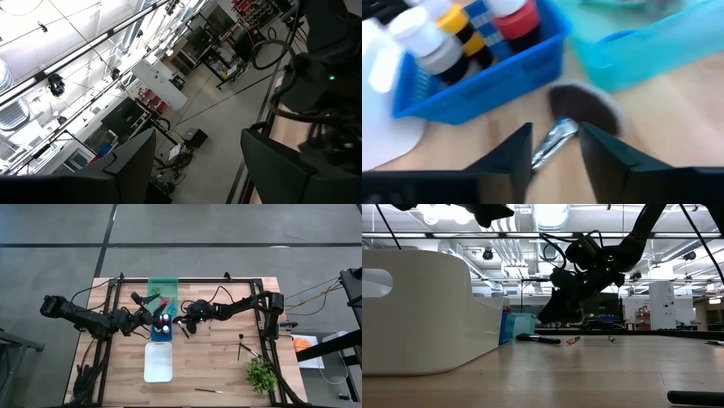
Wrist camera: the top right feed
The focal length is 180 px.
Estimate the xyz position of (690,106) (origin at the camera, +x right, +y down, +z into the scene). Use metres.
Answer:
(0.111, 0.004, 0.136)

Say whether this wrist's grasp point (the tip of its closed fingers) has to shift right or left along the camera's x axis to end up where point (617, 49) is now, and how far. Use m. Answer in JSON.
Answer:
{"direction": "right", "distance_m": 0.035}

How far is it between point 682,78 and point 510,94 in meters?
0.15

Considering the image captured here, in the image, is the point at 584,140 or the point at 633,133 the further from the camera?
the point at 633,133

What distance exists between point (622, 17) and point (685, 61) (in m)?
0.08

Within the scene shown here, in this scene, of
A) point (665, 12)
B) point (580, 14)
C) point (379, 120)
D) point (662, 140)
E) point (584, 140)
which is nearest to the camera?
point (584, 140)

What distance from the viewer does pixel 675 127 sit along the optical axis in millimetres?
132

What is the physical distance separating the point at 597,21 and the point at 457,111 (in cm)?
18.0

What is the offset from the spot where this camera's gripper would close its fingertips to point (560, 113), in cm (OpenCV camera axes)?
(0.6, -0.8, 5.4)

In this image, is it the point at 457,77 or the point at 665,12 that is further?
the point at 665,12

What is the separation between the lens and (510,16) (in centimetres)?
12.6

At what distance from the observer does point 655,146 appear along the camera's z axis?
0.13 m

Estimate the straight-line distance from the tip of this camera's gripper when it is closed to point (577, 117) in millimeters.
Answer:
49

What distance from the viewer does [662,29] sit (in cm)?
10.5

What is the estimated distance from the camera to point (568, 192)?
13.2 centimetres

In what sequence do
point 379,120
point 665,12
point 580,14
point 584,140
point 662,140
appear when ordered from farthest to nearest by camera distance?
1. point 580,14
2. point 665,12
3. point 379,120
4. point 662,140
5. point 584,140

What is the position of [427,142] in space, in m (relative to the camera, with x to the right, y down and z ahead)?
(-0.123, 0.044, 0.197)

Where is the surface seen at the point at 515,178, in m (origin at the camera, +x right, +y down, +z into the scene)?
(-0.009, 0.026, 0.062)

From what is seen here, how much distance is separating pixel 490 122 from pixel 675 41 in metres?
0.17

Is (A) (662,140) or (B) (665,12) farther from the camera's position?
(B) (665,12)

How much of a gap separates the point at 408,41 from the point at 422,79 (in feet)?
0.27

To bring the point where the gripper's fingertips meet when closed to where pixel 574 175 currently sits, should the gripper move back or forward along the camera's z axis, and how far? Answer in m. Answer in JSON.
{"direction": "forward", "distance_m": 0.027}

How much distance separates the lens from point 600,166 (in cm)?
8.2

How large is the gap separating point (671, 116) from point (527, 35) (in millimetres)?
123

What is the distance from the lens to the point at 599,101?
15.1 cm

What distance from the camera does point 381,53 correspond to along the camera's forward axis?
0.18 m

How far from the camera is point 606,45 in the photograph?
0.11 meters
